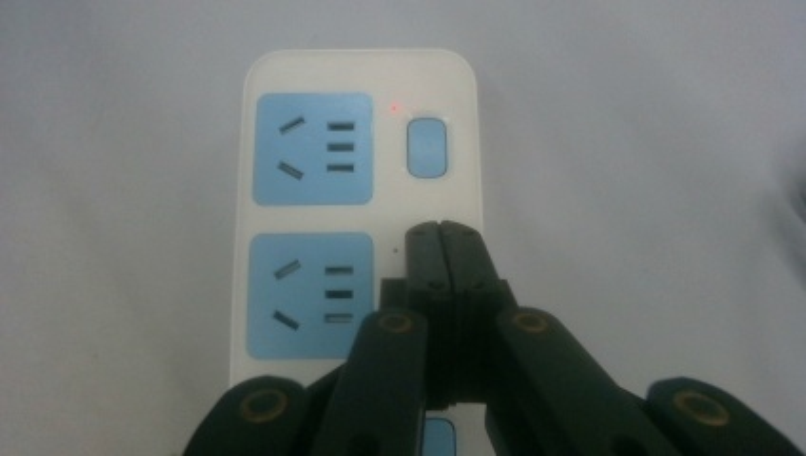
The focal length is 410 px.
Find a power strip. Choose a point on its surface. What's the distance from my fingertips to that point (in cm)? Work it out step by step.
Where the fingertips would meet: at (435, 251), depth ≈ 11.2 cm
Power strip: at (360, 132), depth ≈ 12.1 cm
Forward = object depth - fingertip depth = 12.1 - 11.2 = 0.9 cm
Right of the fingertips ≈ -2.1 cm
Down from the fingertips ≈ -3.5 cm
Straight-line distance = sqrt(forward^2 + right^2 + down^2) = sqrt(0.9^2 + (-2.1)^2 + (-3.5)^2) = 4.2 cm
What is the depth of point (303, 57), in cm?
12.5
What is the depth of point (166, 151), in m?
0.150
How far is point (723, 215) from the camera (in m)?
0.148
